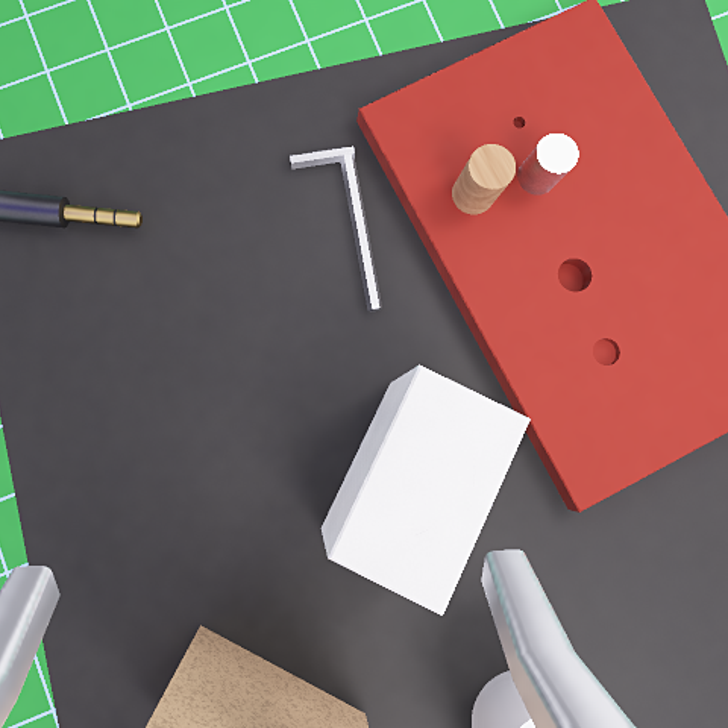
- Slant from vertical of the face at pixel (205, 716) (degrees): 0
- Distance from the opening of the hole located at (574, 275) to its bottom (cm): 0.7
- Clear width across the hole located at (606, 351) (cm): 1.0
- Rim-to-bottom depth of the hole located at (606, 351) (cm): 0.3
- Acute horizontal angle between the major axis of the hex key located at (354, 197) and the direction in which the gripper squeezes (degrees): 82
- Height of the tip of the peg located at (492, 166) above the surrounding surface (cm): 2.5
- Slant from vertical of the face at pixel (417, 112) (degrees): 90
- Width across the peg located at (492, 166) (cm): 1.7
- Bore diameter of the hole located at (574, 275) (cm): 1.3
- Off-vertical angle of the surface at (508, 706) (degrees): 3
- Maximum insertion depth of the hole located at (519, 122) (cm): 0.3
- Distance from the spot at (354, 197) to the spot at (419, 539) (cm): 13.7
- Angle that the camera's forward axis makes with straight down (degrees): 9
